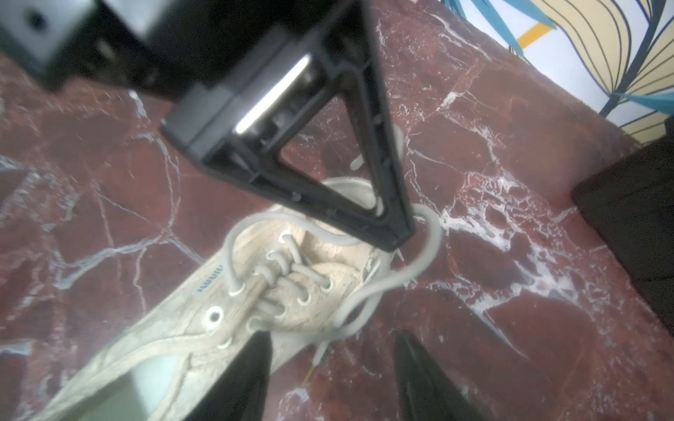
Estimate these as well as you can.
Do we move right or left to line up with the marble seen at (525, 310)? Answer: right
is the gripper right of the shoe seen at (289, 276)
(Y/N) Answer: Y
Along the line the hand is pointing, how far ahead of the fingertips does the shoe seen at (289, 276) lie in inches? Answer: 2.0
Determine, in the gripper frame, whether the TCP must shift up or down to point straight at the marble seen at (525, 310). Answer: down
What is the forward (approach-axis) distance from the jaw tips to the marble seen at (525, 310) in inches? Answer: 3.5
